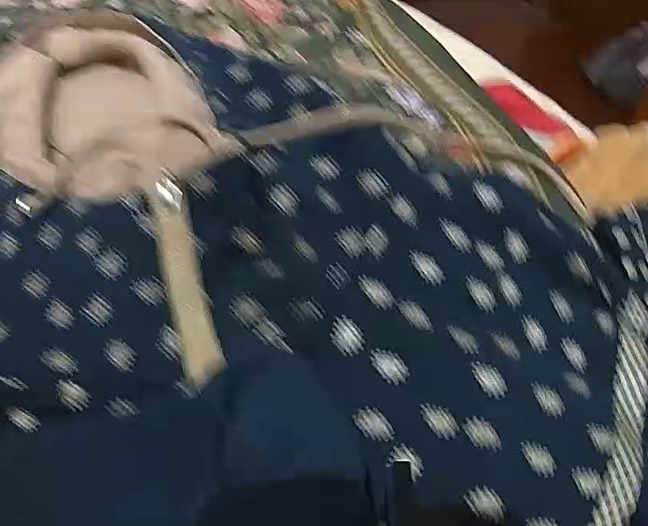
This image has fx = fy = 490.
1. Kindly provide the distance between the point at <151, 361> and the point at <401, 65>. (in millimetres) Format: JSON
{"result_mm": 324}
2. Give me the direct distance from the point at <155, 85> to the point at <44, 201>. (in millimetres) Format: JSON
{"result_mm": 82}
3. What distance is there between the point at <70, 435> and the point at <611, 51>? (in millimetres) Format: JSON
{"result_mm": 1640}
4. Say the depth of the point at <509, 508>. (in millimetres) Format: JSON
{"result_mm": 136}
